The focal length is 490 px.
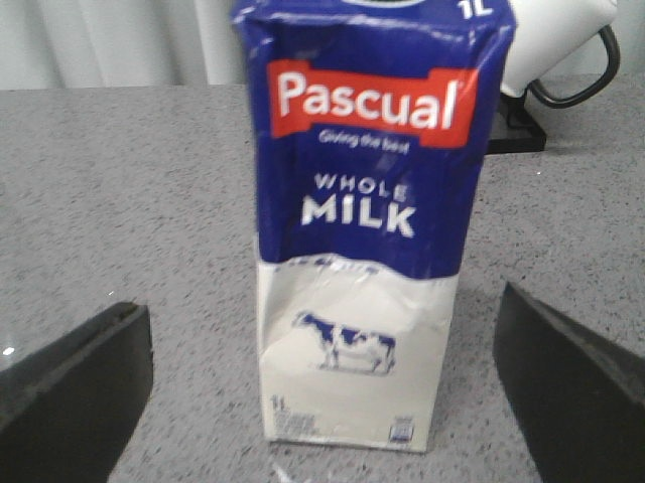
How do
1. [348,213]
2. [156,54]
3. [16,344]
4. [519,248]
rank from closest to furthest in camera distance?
1. [348,213]
2. [16,344]
3. [519,248]
4. [156,54]

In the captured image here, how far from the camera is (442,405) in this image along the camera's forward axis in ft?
0.807

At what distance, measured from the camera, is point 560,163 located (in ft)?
1.359

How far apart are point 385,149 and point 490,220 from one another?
0.244 metres

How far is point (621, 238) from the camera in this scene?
33.7cm

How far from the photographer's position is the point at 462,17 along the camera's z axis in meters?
0.122

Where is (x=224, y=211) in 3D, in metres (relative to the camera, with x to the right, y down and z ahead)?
(-0.075, -0.006, 0.375)

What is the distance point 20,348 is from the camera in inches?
11.06

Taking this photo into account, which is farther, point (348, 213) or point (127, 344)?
point (348, 213)

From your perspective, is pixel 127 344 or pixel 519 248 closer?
pixel 127 344

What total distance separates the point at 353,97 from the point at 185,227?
0.844 feet

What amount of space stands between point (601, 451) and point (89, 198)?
0.397 meters

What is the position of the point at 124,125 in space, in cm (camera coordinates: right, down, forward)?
(-19.6, -9.3, 49.1)

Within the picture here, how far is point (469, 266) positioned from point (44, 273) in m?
0.279

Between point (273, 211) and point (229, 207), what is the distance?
0.233m

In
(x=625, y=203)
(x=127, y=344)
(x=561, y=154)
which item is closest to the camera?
(x=127, y=344)

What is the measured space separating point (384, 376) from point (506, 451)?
8.1 centimetres

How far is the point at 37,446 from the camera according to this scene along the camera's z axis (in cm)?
6.4

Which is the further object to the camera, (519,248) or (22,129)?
(22,129)

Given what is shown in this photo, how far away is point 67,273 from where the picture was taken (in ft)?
1.076

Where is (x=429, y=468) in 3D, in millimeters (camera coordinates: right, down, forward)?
(47, 111, 222)

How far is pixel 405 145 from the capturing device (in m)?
0.136

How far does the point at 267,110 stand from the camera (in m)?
0.135
